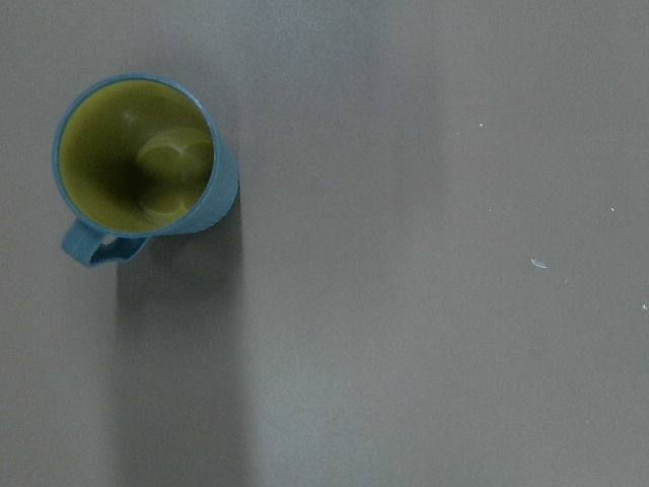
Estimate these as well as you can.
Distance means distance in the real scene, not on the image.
* **point (77, 114) to point (271, 369) dist:** 203 mm
* **camera-to-point (428, 151) distance:** 340 mm
* **camera distance difference point (268, 238) vs point (77, 114):** 87 mm
* **est. distance point (268, 238) to point (563, 365):** 235 mm
* **sensor-to-point (563, 365) distance:** 345 mm
* **point (455, 16) camera distance:** 341 mm
* **point (271, 369) distance to camera:** 334 mm
